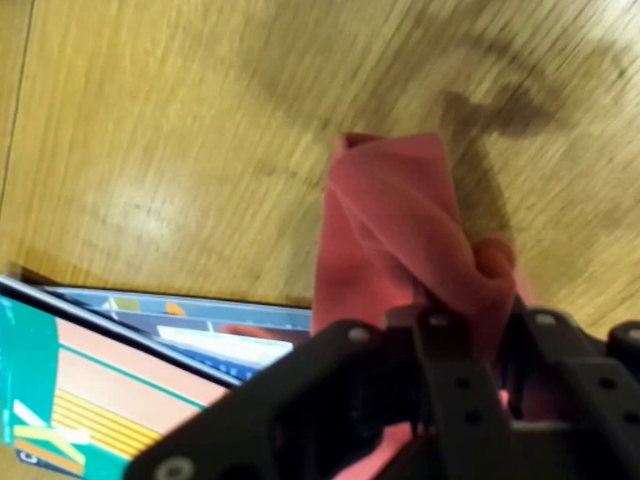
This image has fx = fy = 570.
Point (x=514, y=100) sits 0.23 m from the camera.
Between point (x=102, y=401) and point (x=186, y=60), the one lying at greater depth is point (x=102, y=401).
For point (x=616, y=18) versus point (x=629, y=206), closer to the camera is point (x=616, y=18).
